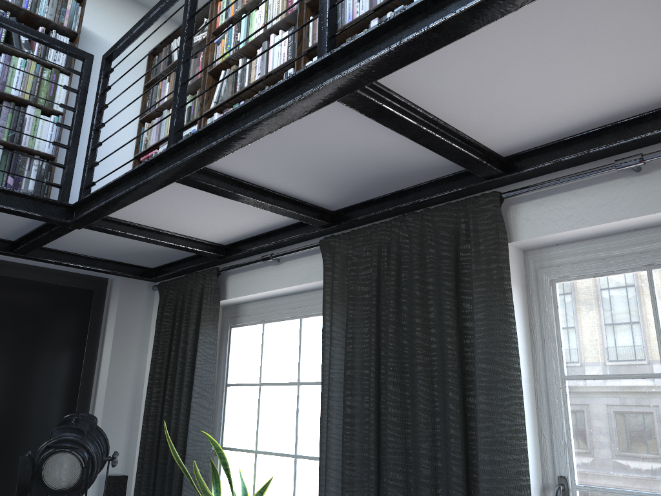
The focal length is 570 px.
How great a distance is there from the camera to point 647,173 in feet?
5.86

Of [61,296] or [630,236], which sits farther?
[61,296]

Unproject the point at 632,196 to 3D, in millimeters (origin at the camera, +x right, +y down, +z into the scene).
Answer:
(953, -89, 1803)

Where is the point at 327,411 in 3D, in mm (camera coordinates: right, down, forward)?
(-12, 764, 2350)

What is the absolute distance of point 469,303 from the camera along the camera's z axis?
81.1 inches

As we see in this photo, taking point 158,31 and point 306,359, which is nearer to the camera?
point 306,359

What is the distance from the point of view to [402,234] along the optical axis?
7.65ft

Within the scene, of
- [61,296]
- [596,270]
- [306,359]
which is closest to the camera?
[596,270]

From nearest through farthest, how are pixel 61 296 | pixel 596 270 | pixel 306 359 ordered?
pixel 596 270 → pixel 306 359 → pixel 61 296

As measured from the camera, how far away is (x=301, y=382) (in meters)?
2.90

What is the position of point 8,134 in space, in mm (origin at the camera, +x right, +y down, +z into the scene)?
(-1835, -514, 3256)

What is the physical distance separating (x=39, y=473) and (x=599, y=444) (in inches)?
90.4

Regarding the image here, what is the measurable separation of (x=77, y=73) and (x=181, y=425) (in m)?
1.92

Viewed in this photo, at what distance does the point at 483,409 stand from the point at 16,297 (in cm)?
288

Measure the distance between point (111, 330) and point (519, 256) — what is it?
8.95ft

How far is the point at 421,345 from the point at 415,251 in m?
0.37

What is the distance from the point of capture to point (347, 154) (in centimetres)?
209

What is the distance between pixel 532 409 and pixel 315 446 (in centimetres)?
116

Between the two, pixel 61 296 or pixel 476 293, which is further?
pixel 61 296

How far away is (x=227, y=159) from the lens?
7.09 feet

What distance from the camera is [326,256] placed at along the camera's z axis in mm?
2644

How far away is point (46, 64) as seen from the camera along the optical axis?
346 centimetres

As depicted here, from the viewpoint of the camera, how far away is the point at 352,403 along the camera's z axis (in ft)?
7.48
